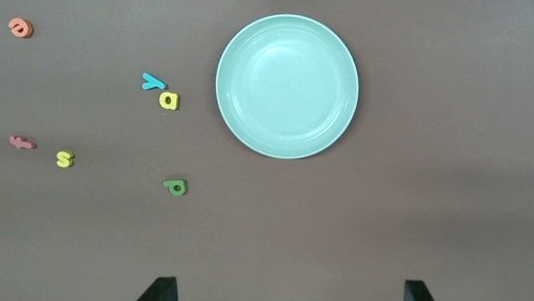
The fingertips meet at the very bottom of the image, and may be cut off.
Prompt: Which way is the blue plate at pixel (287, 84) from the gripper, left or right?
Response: left

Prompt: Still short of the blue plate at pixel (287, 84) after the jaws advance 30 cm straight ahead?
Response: yes

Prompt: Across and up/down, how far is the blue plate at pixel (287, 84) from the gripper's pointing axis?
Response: 3.1 cm left, then 10.5 cm up

